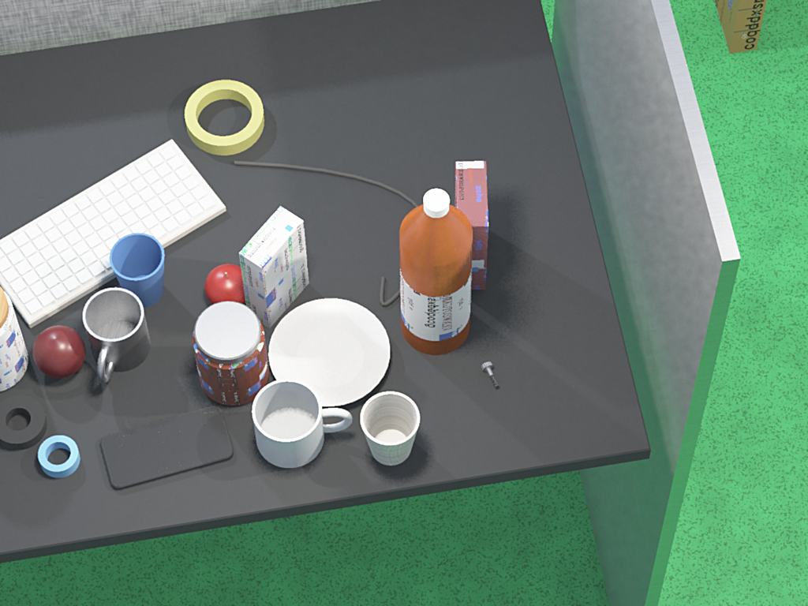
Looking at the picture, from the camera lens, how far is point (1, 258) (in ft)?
10.030

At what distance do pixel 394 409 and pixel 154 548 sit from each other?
1007 millimetres

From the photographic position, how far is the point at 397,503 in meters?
3.833

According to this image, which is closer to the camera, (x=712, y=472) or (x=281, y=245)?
(x=281, y=245)

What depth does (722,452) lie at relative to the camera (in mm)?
3873

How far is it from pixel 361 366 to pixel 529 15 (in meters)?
0.592

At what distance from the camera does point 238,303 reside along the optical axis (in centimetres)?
289.4

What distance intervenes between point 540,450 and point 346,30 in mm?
687

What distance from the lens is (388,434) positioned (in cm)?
294.3

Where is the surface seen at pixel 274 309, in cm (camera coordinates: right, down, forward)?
(-16.6, 0.9, 299.6)

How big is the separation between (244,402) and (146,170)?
36.8cm

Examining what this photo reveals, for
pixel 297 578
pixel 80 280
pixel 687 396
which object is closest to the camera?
pixel 687 396

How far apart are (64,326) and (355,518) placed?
3.213 ft

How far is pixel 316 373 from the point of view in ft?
9.791

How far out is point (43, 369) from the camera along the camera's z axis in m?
2.951

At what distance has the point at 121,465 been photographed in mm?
2920

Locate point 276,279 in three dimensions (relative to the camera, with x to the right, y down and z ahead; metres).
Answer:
(-0.160, -0.029, 2.944)

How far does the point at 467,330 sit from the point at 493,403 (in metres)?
0.103

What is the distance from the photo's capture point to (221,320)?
288.3cm

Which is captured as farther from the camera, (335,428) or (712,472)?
(712,472)

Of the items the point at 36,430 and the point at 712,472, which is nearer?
the point at 36,430

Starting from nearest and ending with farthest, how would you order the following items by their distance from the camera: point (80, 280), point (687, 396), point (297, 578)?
point (687, 396) → point (80, 280) → point (297, 578)

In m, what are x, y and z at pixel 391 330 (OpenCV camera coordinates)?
(-0.016, 0.035, 3.018)
